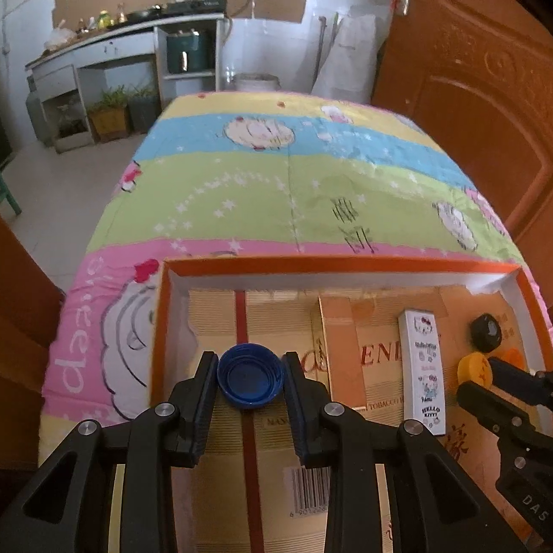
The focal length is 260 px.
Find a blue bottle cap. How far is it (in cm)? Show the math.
Location: (250, 375)
Endpoints: (250, 343), (250, 409)
Apparent size = 409 - 343 = 66 px
Physical size ≈ 3.0 cm
Depth = focal length * physical size / apparent size = 260 * 3.0 / 66 = 11.8 cm
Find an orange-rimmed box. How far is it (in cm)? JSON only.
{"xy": [342, 268], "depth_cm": 13.8}
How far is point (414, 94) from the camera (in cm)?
50.0
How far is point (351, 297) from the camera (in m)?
0.153
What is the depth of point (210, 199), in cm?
20.2
